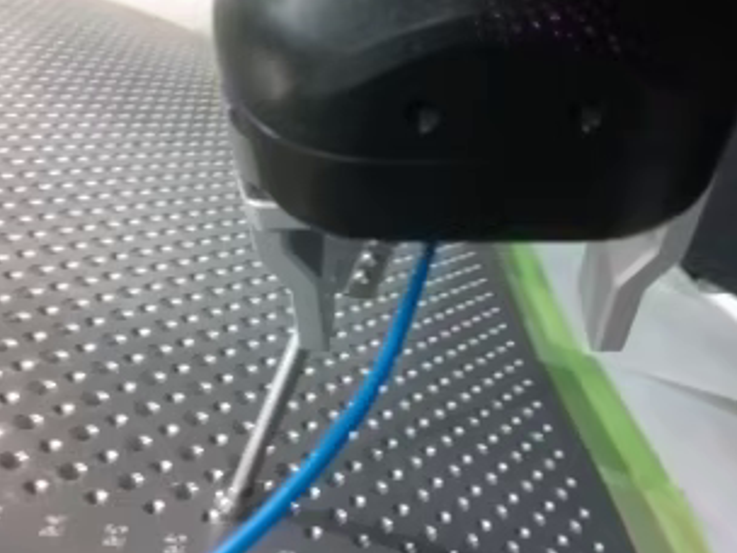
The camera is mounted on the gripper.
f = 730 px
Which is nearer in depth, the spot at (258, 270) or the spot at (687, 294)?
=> The spot at (258, 270)
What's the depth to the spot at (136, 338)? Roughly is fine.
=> 14 inches
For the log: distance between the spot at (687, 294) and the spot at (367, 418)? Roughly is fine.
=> 21 inches
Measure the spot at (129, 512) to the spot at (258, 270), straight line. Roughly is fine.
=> 8 inches
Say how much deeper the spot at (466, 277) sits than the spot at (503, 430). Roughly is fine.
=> 6 inches
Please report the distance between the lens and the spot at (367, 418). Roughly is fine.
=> 14 inches
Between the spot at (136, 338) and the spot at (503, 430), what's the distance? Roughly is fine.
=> 8 inches
